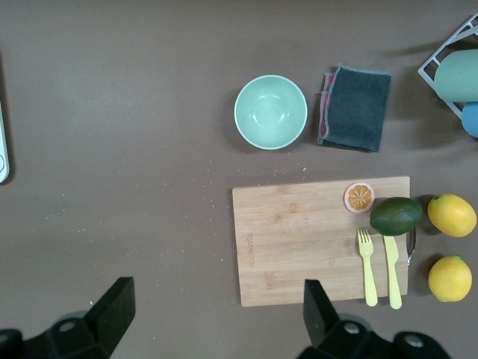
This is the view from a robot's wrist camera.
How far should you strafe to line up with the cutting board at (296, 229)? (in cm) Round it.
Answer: For the cutting board at (296, 229): 12cm to the right.
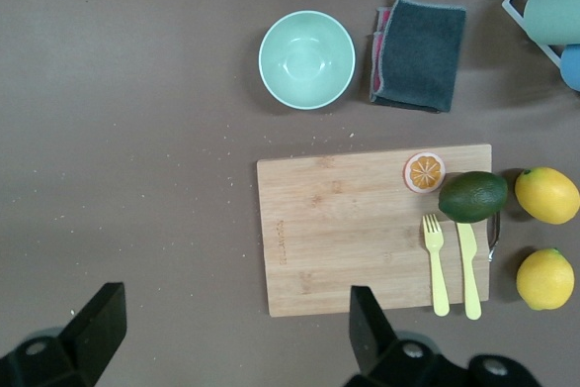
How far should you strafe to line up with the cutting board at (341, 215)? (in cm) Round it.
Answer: For the cutting board at (341, 215): 12cm to the right.
